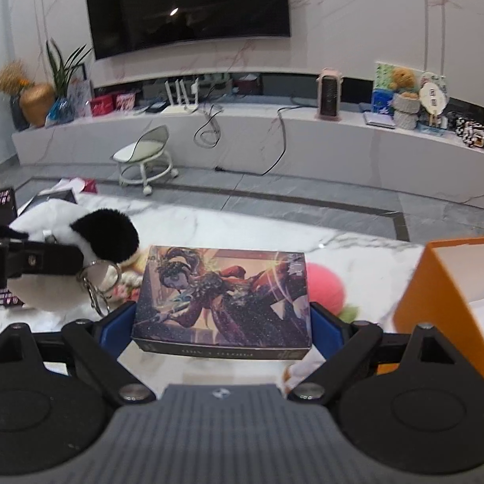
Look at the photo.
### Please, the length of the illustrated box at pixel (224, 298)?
3 inches

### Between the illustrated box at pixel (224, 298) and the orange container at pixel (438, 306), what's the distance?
8 inches

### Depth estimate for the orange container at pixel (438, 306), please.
8 inches

